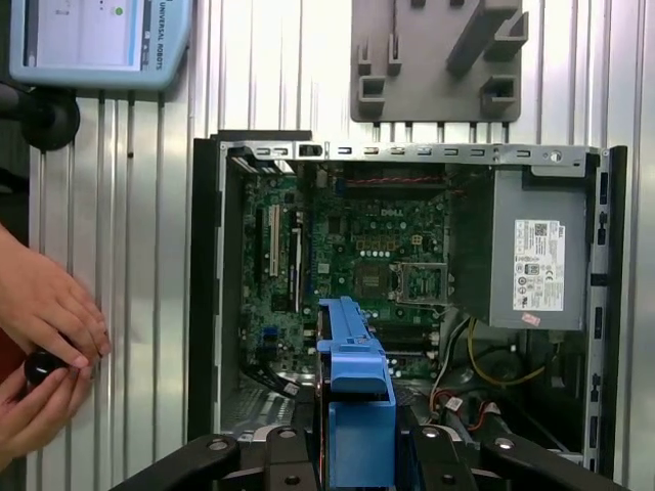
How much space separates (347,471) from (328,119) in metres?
0.454

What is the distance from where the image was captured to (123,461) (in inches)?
20.93

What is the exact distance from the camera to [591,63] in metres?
0.497

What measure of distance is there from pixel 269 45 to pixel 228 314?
0.349 m

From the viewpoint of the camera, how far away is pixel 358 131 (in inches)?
20.18

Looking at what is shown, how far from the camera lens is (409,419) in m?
0.127

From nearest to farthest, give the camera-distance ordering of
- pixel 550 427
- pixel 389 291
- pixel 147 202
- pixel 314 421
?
pixel 314 421
pixel 550 427
pixel 389 291
pixel 147 202

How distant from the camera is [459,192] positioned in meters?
0.458

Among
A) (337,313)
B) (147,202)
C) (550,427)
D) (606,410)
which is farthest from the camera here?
(147,202)

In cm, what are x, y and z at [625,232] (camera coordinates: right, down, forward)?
(37.2, -2.2, 49.7)

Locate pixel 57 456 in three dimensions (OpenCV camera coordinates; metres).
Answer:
(-0.357, 0.276, 0.536)

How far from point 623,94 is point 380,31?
0.311m

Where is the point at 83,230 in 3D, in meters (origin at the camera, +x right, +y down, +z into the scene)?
(-0.319, -0.026, 0.532)

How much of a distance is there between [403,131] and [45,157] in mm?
473

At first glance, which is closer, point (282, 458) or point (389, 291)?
point (282, 458)

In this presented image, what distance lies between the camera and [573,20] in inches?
19.63

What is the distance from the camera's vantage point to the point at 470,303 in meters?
0.404

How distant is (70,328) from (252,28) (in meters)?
0.437

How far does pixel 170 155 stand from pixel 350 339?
451 millimetres

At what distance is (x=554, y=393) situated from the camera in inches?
15.91

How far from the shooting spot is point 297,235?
0.430 meters

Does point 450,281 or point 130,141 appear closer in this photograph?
point 450,281
